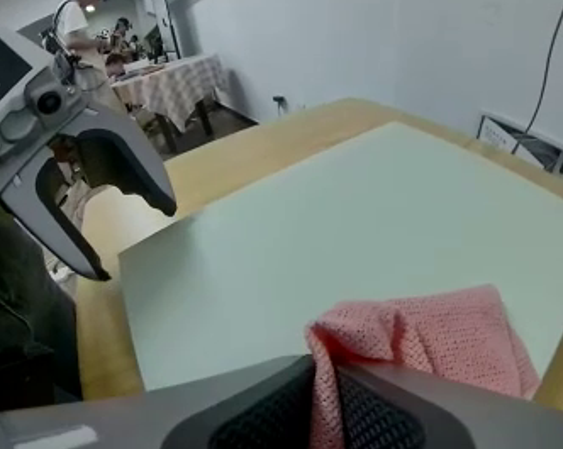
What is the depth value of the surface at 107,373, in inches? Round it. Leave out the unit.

7

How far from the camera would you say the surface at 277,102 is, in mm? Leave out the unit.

1817

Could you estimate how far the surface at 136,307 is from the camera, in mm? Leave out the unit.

154

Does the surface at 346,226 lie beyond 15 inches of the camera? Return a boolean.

False

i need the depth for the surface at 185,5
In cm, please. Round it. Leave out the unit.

265

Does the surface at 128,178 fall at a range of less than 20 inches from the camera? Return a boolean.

True

